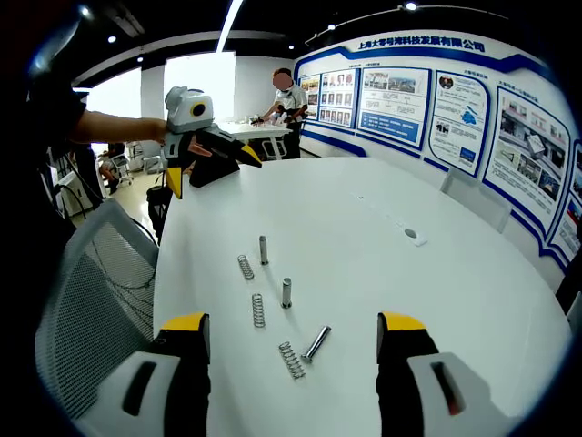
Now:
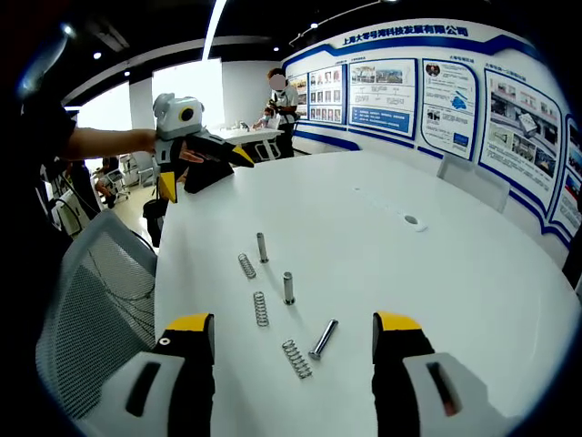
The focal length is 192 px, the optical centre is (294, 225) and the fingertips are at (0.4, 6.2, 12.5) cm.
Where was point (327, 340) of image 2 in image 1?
[320, 346]
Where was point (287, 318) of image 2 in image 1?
[284, 321]
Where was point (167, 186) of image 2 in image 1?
[173, 180]
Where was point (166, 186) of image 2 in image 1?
[172, 180]
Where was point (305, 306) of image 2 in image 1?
[301, 310]
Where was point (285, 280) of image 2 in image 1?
[284, 286]
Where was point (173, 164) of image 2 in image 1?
[180, 159]
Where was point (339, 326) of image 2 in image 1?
[331, 333]
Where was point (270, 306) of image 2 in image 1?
[267, 308]
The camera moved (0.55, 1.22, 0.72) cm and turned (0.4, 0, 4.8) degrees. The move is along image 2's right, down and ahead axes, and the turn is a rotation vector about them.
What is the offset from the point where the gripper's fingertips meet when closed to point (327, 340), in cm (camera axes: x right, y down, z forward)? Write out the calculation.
Same point in image 1: (320, 346)
Lens distortion: too large to triangulate
Depth ≈ 21.0 cm
Right of the camera ≈ 4.2 cm
Down from the camera ≈ 14.7 cm
Offset = (right, down, depth) − fingertips = (4.2, 14.7, 21.0) − (0.4, 6.2, 12.5) = (3.8, 8.5, 8.5) cm
Between the fingers? no
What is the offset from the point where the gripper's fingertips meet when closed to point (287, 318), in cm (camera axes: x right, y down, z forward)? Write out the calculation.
Same point in image 1: (284, 321)
Lens distortion: small
With the camera's turn undone = (284, 321) rotated by (-0.4, 0, -4.8) degrees = (292, 323)
Parallax in x = 292 − 287 = 5 px, too small to triangulate
Depth ≈ 24.1 cm
Right of the camera ≈ -0.9 cm
Down from the camera ≈ 12.7 cm
Offset = (right, down, depth) − fingertips = (-0.9, 12.7, 24.1) − (0.4, 6.2, 12.5) = (-1.3, 6.5, 11.6) cm
Between the fingers? no
